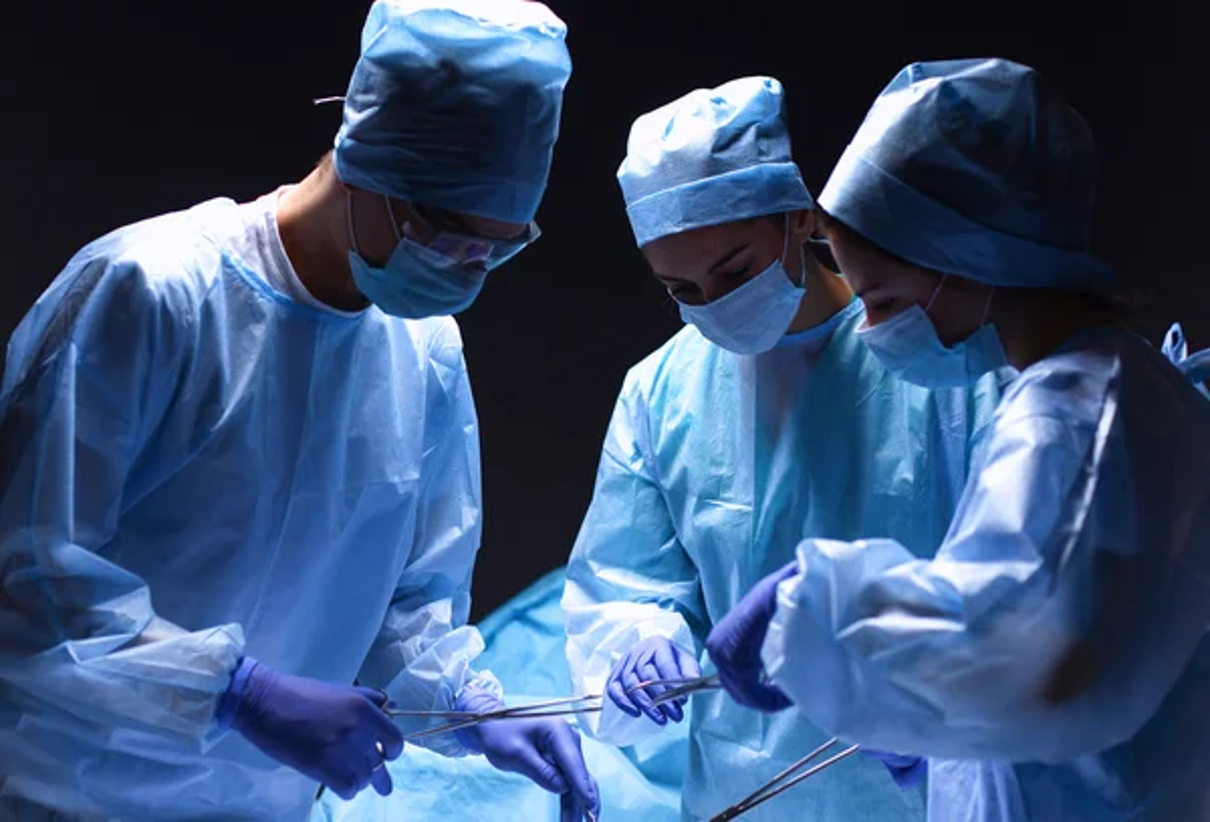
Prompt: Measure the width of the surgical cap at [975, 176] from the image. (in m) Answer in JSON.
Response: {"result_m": 0.22}

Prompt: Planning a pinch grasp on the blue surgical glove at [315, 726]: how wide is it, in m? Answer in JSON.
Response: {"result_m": 0.08}

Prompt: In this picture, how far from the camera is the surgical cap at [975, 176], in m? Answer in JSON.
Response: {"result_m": 1.90}

